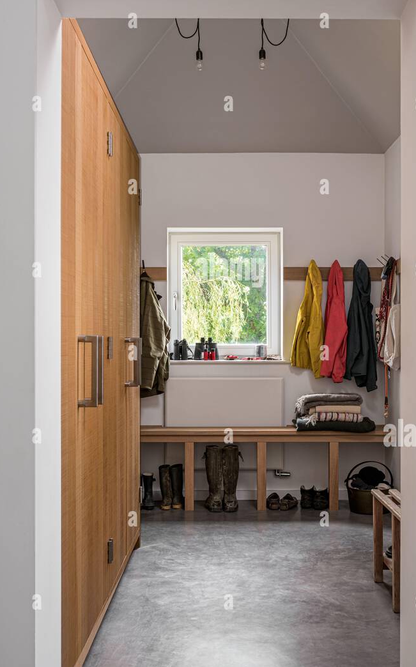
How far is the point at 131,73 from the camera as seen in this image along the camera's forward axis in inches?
185

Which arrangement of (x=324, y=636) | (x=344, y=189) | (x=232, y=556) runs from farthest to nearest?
(x=344, y=189) > (x=232, y=556) > (x=324, y=636)

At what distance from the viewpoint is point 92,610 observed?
2706mm

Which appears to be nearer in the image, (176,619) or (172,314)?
(176,619)

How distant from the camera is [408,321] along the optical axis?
1740mm

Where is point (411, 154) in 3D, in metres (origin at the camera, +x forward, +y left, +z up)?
(1.71, -0.52, 0.45)

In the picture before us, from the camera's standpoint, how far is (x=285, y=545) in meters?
4.16

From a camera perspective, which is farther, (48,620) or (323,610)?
(323,610)

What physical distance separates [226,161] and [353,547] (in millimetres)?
2905

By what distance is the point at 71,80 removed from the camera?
7.23 ft

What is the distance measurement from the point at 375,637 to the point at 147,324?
252 centimetres

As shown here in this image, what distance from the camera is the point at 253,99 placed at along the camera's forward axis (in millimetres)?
4908

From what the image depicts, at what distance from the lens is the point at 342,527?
14.8ft

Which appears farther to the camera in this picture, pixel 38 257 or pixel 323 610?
pixel 323 610

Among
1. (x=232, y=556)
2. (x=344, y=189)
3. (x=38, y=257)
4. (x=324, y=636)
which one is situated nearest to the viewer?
(x=38, y=257)

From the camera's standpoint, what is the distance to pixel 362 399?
16.9 feet

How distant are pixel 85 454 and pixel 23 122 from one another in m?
1.32

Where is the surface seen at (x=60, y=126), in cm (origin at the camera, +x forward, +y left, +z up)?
(192, 41, 58)

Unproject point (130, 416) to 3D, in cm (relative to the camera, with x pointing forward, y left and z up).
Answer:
(373, 41, -44)

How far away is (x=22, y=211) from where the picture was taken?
1547 millimetres

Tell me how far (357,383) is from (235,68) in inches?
96.1

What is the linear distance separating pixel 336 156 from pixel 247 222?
0.85 m

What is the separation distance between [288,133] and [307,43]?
706 millimetres
